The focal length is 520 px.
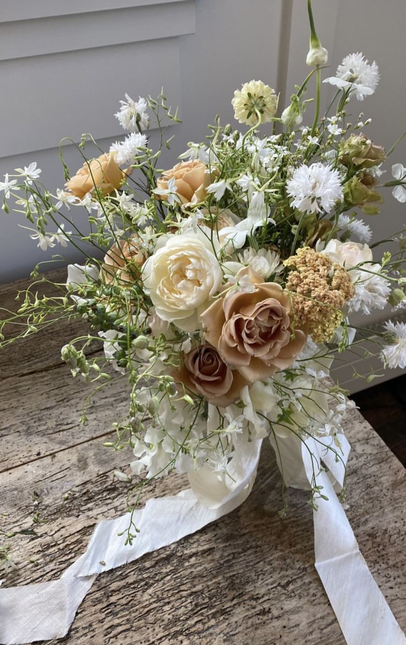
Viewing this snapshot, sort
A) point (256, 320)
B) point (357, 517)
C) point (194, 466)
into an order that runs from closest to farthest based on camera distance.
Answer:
point (256, 320), point (194, 466), point (357, 517)

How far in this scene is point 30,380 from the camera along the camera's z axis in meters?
0.85

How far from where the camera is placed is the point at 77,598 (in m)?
0.60

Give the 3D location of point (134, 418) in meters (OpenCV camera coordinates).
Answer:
(-0.06, 0.09, 0.46)

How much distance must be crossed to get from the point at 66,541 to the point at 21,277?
0.63m

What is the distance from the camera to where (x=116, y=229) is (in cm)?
57

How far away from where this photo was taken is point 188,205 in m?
0.51

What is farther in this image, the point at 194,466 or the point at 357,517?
the point at 357,517

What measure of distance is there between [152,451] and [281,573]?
0.77ft

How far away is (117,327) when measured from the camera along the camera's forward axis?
1.75 feet

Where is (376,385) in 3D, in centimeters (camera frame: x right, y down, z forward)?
(60, 22, 178)

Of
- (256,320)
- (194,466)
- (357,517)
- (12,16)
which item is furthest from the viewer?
(12,16)

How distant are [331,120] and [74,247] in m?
0.68

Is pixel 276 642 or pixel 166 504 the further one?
pixel 166 504

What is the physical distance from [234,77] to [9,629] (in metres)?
1.01

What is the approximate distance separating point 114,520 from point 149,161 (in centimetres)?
45

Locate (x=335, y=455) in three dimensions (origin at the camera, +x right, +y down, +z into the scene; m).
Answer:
(0.18, 0.18, 0.69)

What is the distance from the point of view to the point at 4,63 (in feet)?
2.79

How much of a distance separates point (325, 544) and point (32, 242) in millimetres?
797

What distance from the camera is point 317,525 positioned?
63 cm

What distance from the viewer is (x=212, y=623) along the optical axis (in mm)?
576

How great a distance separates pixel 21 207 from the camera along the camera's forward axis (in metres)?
1.00

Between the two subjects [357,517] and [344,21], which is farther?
[344,21]
